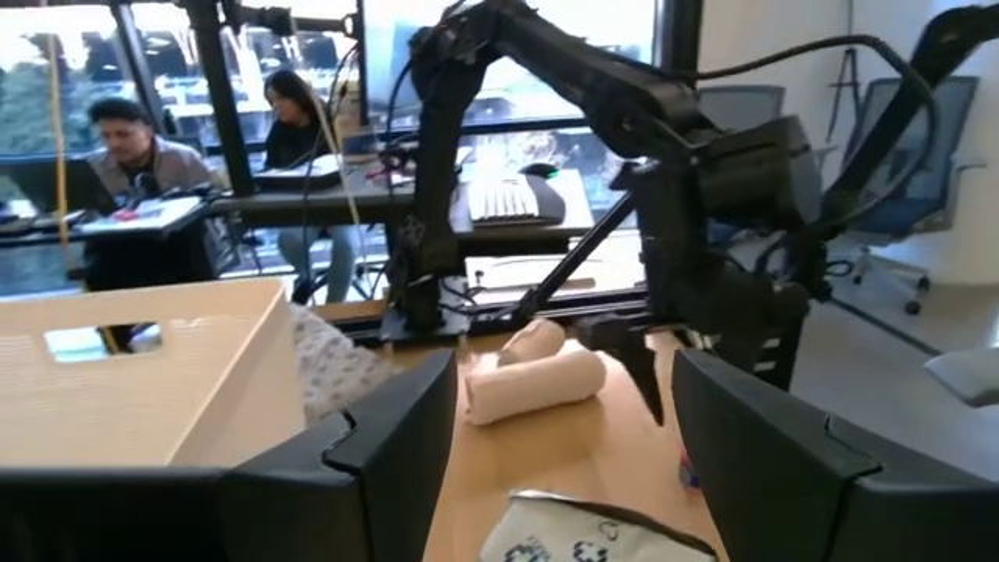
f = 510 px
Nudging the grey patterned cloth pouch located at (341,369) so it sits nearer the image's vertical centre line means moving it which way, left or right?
right
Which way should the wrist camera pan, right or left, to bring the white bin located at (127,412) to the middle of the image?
left
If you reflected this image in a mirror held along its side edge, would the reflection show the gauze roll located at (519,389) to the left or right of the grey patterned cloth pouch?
left
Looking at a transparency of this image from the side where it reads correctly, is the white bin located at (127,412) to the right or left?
left
